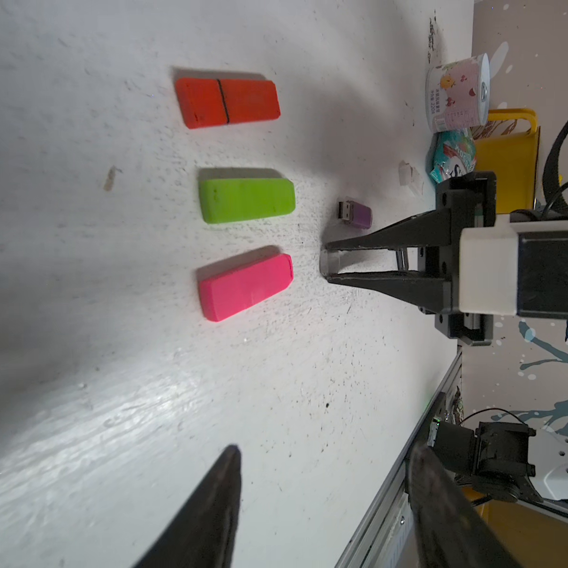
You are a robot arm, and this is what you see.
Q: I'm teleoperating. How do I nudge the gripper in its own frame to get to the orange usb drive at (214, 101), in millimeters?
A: Left by 45 mm, then up by 89 mm, then forward by 86 mm
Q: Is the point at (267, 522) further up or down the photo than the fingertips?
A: Down
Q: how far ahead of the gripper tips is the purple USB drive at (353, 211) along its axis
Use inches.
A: 6.9 in
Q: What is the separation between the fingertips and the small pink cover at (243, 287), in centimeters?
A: 8.2 cm
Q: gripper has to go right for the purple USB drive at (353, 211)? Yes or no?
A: Yes
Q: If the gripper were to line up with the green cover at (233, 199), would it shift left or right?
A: Left
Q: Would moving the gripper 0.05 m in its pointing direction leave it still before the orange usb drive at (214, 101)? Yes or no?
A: Yes
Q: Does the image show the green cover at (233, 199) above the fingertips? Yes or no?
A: Yes
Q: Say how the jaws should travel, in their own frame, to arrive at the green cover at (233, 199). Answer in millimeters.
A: Left by 41 mm, then up by 53 mm, then forward by 80 mm
